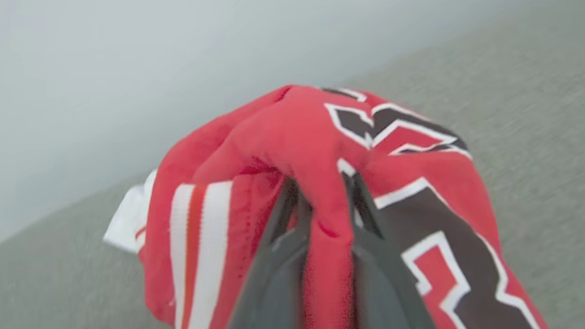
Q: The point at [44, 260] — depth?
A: ~0.34 m
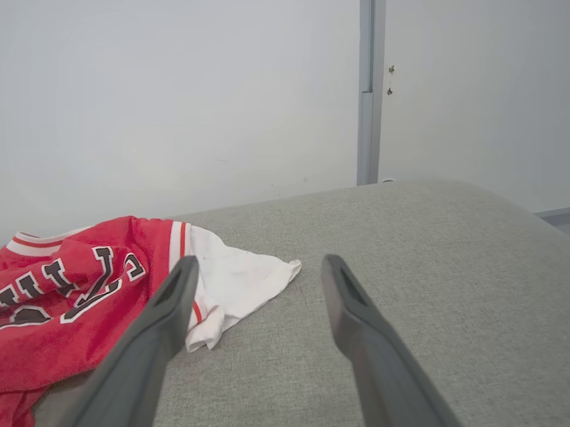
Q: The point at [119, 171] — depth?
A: ~0.51 m
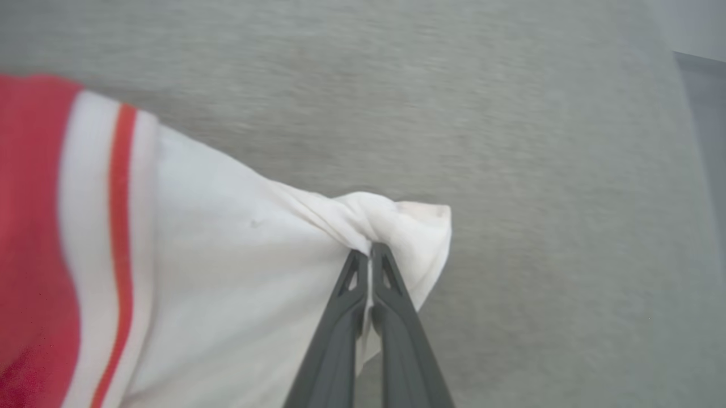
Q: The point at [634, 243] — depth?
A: ~0.16 m
